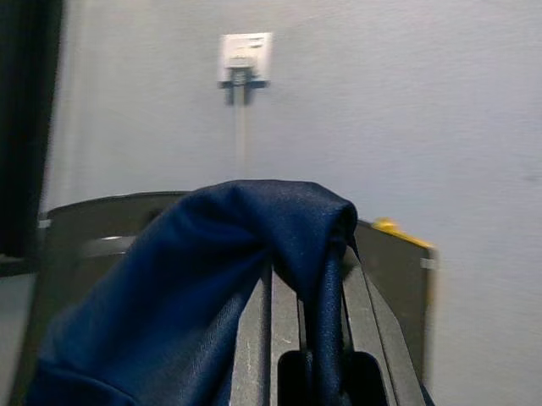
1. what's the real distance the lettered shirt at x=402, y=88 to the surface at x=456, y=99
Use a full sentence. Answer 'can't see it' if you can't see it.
can't see it
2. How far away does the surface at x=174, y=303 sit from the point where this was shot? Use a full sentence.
From where the picture was taken, the surface at x=174, y=303 is about 11.7 cm away.
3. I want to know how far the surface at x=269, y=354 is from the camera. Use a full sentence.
The surface at x=269, y=354 has a depth from the camera of 6.8 cm.
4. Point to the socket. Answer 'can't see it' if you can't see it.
x=244, y=53
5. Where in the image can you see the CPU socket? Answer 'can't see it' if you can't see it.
can't see it
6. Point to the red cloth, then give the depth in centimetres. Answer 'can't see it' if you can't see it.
can't see it
